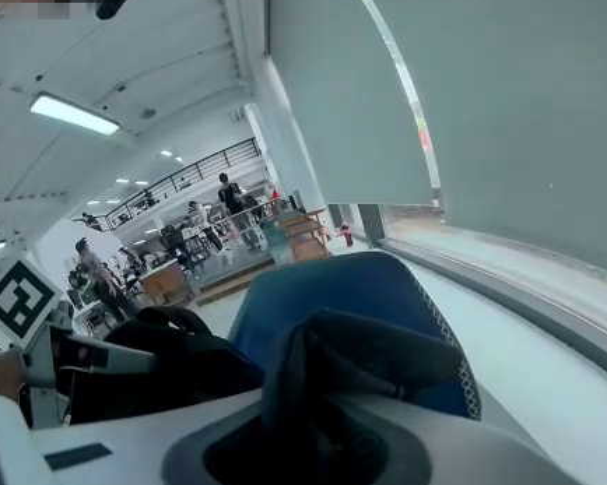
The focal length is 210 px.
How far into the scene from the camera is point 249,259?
3.50 meters

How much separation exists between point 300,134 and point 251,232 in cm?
247.4

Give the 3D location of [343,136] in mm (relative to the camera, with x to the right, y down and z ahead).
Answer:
(229, -630, 1190)

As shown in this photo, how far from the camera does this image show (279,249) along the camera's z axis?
2341 mm

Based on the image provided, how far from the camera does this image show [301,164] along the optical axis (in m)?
2.23

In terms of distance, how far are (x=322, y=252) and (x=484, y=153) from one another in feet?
4.42

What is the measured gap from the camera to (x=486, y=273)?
2.159ft

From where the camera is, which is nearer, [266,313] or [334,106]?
[266,313]

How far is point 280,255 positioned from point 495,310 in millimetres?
2043

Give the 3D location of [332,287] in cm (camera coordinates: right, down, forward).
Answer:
(4.1, 6.4, 29.4)

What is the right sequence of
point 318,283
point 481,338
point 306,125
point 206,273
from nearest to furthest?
point 318,283 < point 481,338 < point 306,125 < point 206,273

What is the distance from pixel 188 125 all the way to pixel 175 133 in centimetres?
23.0

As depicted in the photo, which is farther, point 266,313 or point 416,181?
point 416,181

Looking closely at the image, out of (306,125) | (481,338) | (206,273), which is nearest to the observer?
(481,338)

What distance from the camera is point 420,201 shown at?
0.73m

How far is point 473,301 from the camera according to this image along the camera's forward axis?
2.018 feet

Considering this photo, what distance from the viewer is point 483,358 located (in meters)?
0.41

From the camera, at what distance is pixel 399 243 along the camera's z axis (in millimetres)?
1276

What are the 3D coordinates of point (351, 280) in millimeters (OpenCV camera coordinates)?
(68, 52, 285)

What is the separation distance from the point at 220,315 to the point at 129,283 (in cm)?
315.2

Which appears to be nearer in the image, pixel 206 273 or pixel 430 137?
pixel 430 137

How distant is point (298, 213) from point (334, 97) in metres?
1.34

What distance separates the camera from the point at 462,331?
525 mm
